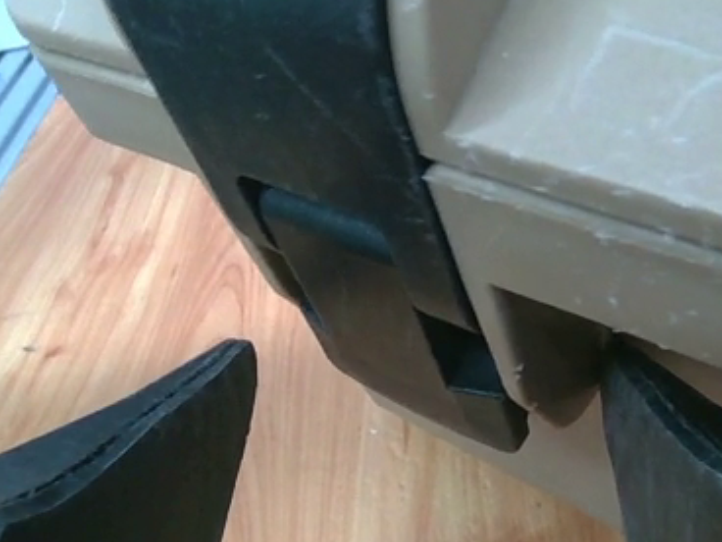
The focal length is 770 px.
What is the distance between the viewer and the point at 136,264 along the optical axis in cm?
37.8

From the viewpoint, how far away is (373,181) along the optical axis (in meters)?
0.09

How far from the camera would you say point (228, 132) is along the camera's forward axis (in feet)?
0.34

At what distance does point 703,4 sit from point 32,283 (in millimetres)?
374

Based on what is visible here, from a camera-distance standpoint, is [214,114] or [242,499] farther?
[242,499]

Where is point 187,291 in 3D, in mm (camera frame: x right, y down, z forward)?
(-76, 9, 353)

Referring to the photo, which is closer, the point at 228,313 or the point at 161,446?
the point at 161,446

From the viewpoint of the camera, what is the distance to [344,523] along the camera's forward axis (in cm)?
25.3

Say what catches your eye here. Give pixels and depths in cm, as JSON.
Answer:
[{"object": "black latch", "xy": [297, 128], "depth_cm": 9.3}]

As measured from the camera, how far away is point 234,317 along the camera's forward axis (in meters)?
0.33

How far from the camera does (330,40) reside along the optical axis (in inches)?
3.10

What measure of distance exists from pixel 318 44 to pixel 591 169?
0.03 metres

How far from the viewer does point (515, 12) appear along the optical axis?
80 millimetres

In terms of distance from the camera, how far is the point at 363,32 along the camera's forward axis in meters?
0.07

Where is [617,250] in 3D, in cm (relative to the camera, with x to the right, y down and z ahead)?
(2.7, -0.2, 7.7)

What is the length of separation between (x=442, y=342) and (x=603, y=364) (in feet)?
0.12

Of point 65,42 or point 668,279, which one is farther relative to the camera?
point 65,42

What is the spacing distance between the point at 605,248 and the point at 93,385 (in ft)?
0.96
